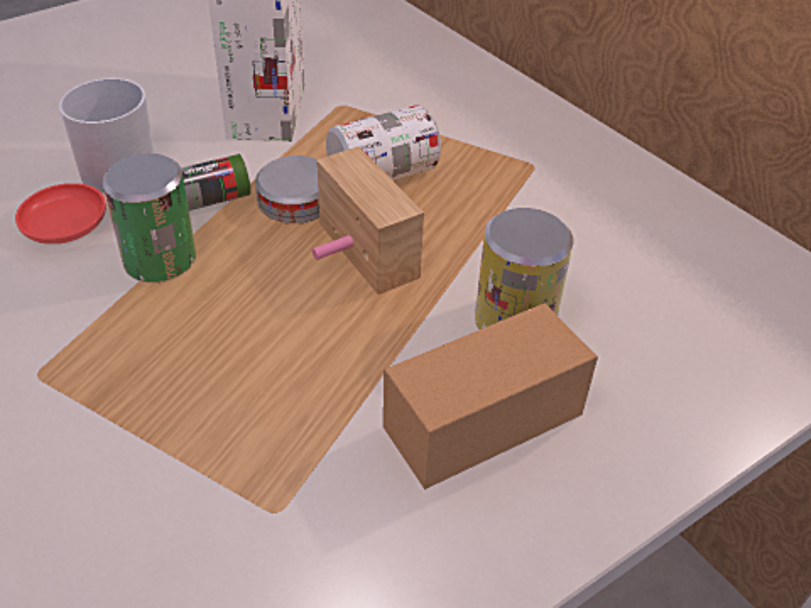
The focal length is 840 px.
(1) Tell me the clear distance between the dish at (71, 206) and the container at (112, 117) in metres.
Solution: about 0.01 m
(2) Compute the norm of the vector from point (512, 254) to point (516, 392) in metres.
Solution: about 0.12 m
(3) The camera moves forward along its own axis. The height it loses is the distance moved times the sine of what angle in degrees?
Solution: about 45°
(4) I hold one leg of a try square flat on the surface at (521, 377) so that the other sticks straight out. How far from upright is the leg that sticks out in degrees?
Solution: about 0°
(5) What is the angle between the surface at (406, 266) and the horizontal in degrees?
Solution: about 90°
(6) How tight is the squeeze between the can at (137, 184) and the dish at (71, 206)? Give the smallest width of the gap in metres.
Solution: about 0.05 m
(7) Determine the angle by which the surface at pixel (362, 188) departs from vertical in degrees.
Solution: about 90°
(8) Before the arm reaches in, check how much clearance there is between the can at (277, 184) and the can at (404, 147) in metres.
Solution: about 0.01 m
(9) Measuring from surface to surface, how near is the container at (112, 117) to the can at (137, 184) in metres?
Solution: about 0.09 m
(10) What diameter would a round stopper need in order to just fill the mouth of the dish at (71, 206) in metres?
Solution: about 0.09 m
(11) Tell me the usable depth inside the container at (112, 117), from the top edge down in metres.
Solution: about 0.09 m
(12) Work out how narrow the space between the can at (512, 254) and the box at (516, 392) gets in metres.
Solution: about 0.01 m
